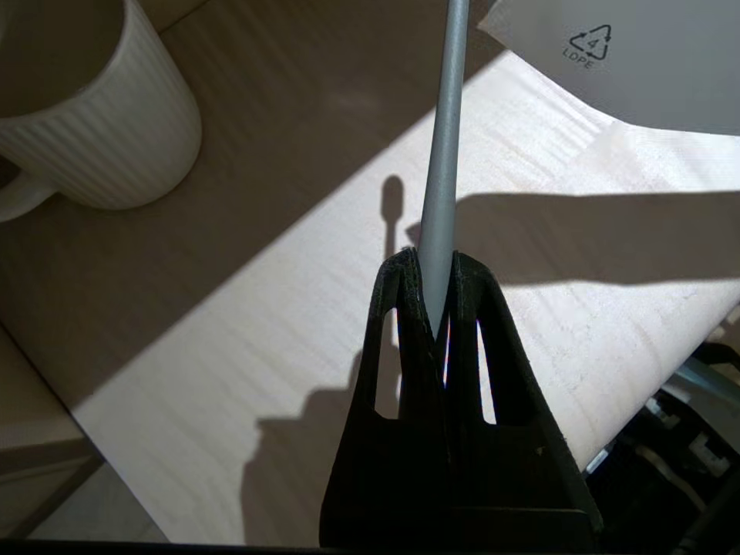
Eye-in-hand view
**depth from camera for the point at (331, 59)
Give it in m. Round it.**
roughly 0.30 metres

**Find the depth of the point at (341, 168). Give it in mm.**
roughly 285 millimetres

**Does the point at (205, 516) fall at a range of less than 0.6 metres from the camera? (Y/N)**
Y

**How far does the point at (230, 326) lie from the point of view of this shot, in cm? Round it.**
roughly 26 centimetres

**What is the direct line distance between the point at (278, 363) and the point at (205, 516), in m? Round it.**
roughly 0.08 metres

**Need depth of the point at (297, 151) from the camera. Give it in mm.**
roughly 288 millimetres

